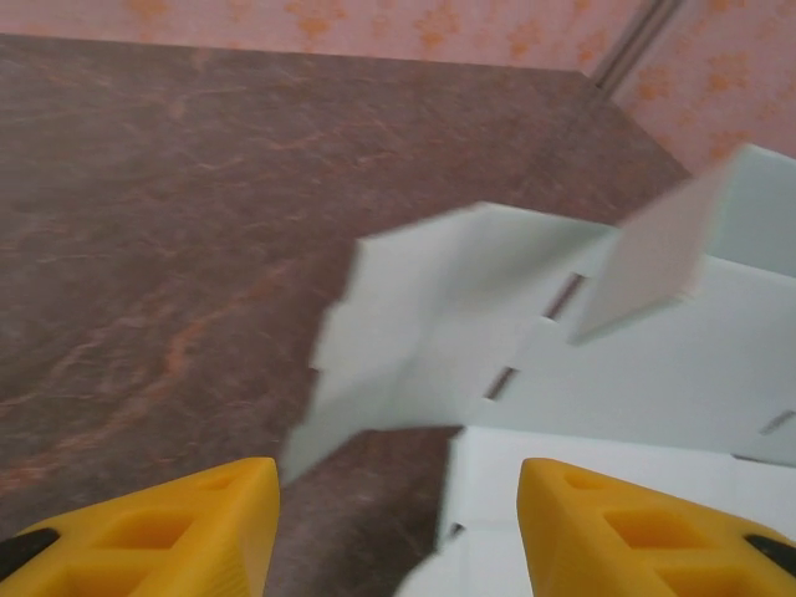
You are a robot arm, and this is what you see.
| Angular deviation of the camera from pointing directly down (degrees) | 44 deg |
